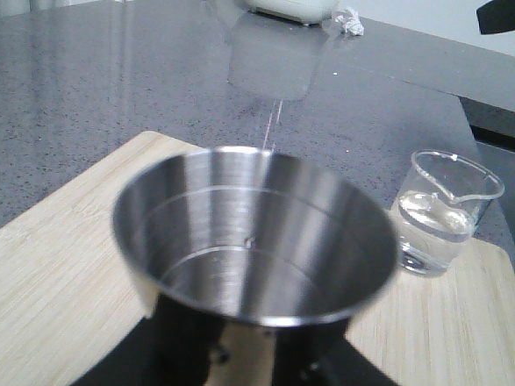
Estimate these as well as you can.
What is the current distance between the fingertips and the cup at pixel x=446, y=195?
18.1 cm
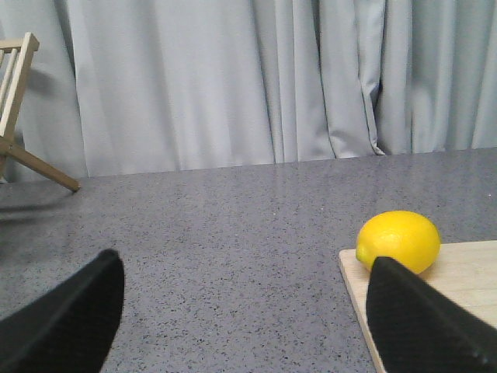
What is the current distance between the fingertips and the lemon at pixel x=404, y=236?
28.9 cm
